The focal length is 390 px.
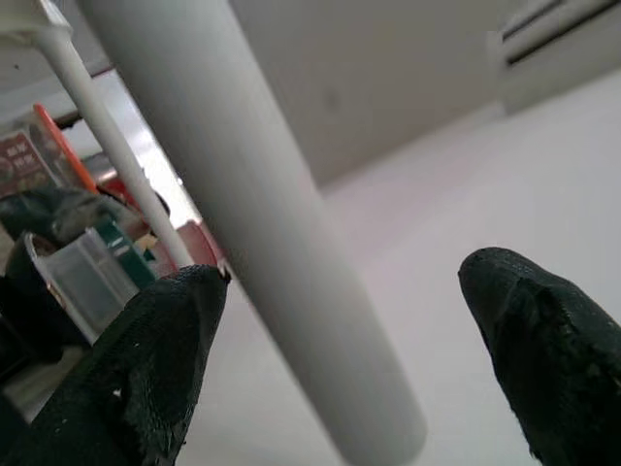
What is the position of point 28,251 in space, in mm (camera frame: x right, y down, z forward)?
(-639, 51, 840)

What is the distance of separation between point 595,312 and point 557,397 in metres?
0.017

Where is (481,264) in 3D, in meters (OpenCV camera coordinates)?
(0.042, 0.009, 0.093)

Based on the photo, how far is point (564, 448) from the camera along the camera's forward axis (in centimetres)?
6.4

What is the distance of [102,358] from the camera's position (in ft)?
0.200

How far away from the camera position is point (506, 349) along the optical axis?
7.7cm

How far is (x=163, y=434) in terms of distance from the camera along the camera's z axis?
0.218 ft

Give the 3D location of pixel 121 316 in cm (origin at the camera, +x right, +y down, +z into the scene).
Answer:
(-3.6, 1.7, 7.2)

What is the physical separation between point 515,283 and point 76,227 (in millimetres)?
1098

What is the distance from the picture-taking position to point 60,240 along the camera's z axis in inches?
37.62

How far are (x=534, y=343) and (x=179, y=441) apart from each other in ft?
0.227

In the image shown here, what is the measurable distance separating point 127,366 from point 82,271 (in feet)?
3.170

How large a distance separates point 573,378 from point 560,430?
1.2cm

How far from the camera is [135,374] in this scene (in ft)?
0.199

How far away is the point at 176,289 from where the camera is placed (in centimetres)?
8.1

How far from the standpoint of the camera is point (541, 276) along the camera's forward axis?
0.253ft

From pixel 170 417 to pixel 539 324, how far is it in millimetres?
69

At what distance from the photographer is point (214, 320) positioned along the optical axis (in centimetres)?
9.4
